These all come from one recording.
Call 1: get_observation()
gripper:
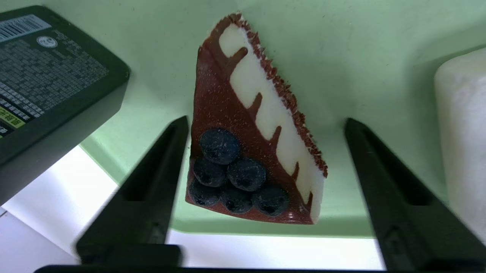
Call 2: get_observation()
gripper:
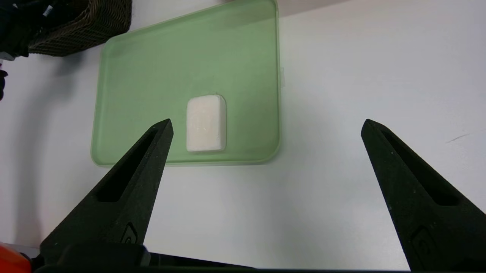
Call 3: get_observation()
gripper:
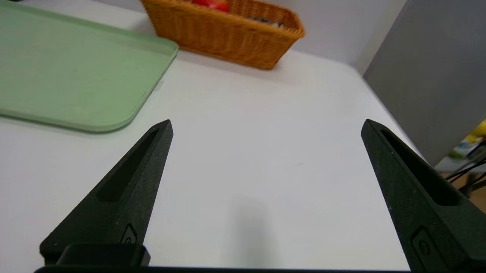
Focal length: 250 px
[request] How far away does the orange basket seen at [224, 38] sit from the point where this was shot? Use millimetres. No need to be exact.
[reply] About 427 mm
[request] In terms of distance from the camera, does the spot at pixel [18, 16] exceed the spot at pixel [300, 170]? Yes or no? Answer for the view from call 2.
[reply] Yes
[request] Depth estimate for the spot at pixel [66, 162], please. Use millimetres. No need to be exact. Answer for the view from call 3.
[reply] About 217 mm
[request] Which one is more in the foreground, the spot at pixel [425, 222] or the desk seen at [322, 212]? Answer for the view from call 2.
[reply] The spot at pixel [425, 222]
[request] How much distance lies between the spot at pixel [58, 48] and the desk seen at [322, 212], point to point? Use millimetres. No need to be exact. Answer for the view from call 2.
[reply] About 607 mm
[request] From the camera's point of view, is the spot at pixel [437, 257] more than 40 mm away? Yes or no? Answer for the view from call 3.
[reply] Yes
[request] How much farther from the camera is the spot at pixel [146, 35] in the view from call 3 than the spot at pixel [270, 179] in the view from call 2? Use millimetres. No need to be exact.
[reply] 93 mm
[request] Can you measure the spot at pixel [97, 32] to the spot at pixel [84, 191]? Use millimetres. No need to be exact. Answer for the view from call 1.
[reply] About 225 mm
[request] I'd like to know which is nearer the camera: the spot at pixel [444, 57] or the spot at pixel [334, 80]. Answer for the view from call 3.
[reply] The spot at pixel [334, 80]
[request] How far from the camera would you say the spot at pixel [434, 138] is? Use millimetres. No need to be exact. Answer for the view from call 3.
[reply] About 731 mm
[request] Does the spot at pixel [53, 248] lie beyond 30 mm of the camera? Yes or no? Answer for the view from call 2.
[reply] Yes
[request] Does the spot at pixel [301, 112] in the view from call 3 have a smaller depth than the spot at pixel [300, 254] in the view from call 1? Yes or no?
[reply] No
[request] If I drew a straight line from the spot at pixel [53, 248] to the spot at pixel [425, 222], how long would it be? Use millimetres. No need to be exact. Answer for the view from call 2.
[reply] About 101 mm
